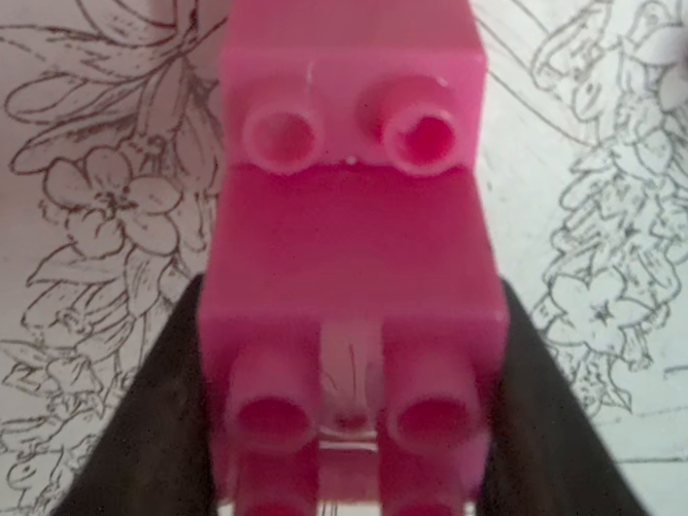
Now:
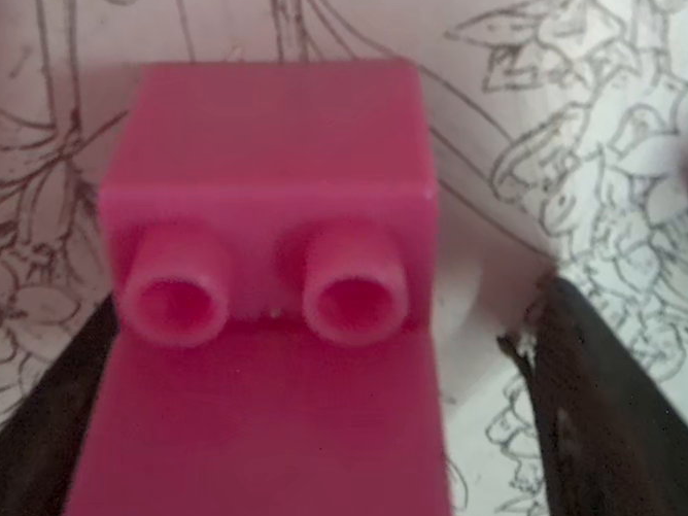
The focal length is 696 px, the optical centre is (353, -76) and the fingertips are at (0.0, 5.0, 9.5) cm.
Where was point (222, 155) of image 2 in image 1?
[327, 22]
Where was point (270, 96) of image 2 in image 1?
out of view
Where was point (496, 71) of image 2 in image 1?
out of view
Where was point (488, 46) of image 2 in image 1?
out of view
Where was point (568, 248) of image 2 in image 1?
[595, 134]
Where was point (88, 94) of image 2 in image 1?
out of view
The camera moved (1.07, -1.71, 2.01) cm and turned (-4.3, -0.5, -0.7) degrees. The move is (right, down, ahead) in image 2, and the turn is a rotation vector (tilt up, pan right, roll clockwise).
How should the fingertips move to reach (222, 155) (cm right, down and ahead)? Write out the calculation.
In image 1: (327, 22)
Lens distortion: small
With the camera's turn undone = (327, 22) rotated by (4.3, 0.5, 0.7) degrees = (332, -31)
Disparity in y = -31 − 155 = -186 px
Pixels from centre = -31 − (-76) = 45 px
Depth = (focal length × move down − pixels from centre × move ahead) ÷ disparity = (696 × (-1.71) − 45 × 2.01) ÷ (-186) = (-1190.16 − 90.45) ÷ (-186) = -1280.61 ÷ (-186) = 6.9 cm
Right of the camera ≈ -1.3 cm
Down from the camera ≈ 2.1 cm
From the fingertips = (right, down, depth) − fingertips = (-1.3, 2.1, 6.9) − (0.0, 5.0, 9.5) = (-1.3, -2.9, -2.6) cm
Would the fingertips close on that exact spot? no
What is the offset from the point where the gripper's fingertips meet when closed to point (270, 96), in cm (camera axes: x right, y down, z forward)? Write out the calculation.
In image 1: out of view, so can't triangulate
Depth ≈ 7.7 cm
Right of the camera = (x − centre x) × depth ÷ focal length = (270 − 353) × 7.7 ÷ 696 = -0.9 cm
Down from the camera = (y − centre y) × depth ÷ focal length = (96 − (-76)) × 7.7 ÷ 696 = 1.9 cm
From the fingertips = (right, down, depth) − fingertips = (-0.9, 1.9, 7.7) − (0.0, 5.0, 9.5) = (-0.9, -3.1, -1.8) cm
Would the fingertips close on that exact spot? no
